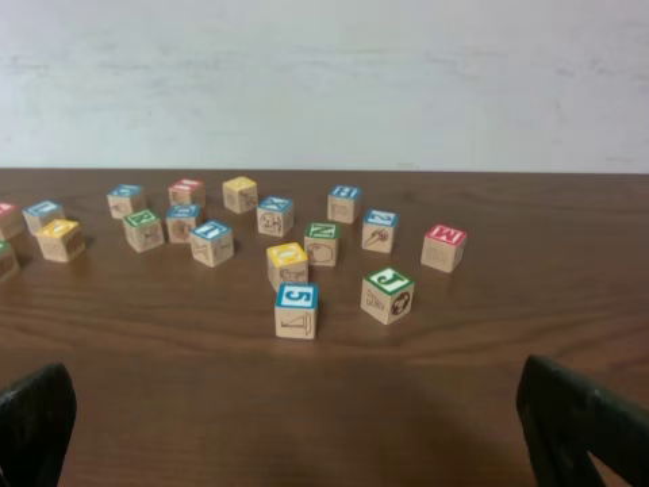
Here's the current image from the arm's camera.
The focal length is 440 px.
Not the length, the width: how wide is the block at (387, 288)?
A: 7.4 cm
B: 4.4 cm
B: 4.4 cm
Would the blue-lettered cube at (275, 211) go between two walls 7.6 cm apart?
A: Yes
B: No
A: Yes
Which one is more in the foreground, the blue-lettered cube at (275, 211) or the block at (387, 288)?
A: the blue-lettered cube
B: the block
B: the block
